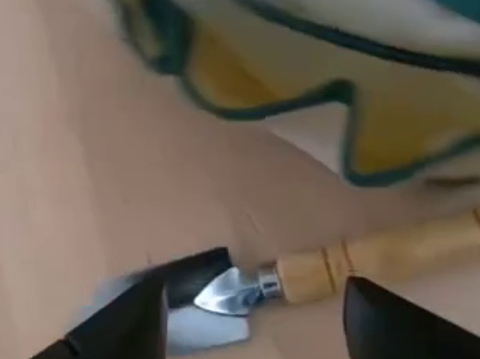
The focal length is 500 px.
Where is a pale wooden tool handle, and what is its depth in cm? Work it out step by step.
Pixel: (408, 252)
Endpoints: (418, 225), (430, 273)
Span in the image = sqrt((430 - 418)^2 + (273 - 225)^2) = 49 px
Physical span: about 1.7 cm
Depth = focal length * physical span / span in the image = 500 * 1.7 / 49 = 17.3 cm
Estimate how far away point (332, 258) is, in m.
0.178
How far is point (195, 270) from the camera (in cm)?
18.4
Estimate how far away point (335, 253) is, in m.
0.178
